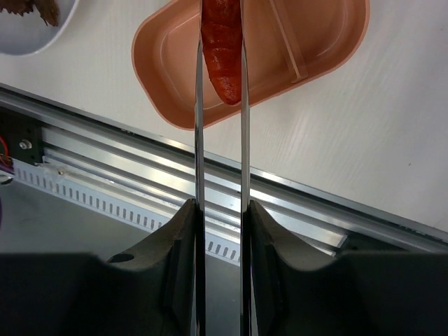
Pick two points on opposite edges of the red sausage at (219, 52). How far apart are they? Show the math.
Physical size ~ 2.5 cm
Edge pixels: (203, 52), (241, 52)
Size in pixels = 241 - 203 = 38 px
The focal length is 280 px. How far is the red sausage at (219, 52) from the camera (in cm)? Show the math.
Distance = focal length * physical size / size in pixels = 280 * 2.5 / 38 = 18.4 cm
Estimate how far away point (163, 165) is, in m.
0.339
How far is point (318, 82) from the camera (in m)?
0.253
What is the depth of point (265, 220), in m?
0.111
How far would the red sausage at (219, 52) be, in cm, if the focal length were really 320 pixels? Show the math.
Distance = focal length * physical size / size in pixels = 320 * 2.5 / 38 = 21.1 cm
